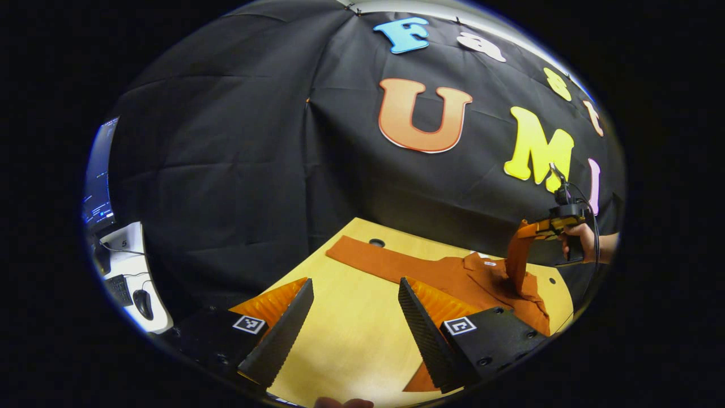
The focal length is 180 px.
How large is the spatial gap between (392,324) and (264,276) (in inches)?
22.36

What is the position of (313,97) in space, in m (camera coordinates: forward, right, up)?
(0.540, -0.175, 0.467)

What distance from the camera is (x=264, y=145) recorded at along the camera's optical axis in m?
0.48

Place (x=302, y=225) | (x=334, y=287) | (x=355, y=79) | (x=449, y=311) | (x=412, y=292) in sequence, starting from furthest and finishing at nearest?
(x=302, y=225) → (x=355, y=79) → (x=334, y=287) → (x=412, y=292) → (x=449, y=311)

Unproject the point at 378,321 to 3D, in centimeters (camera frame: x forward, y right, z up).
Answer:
(27.6, 3.3, -23.8)

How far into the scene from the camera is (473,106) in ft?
1.32

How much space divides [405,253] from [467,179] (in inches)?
12.78

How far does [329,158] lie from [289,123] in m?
0.21

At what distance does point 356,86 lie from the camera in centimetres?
49.4

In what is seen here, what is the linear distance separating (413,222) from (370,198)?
185 mm

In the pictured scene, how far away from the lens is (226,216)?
45.8 centimetres

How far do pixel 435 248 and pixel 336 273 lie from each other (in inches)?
14.49

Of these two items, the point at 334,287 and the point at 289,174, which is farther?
the point at 289,174

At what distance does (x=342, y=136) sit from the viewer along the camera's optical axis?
569 millimetres

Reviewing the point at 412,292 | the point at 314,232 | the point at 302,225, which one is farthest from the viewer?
the point at 314,232

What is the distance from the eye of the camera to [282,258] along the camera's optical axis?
25.94 inches

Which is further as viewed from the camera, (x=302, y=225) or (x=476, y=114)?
(x=302, y=225)

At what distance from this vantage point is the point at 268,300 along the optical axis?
0.10m

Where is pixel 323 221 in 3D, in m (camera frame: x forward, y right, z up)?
(0.748, -0.154, -0.064)

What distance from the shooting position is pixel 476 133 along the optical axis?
1.409ft

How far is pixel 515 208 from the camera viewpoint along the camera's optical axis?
44.3 cm

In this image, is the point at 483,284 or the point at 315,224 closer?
the point at 483,284

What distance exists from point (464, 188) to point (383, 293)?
417 mm
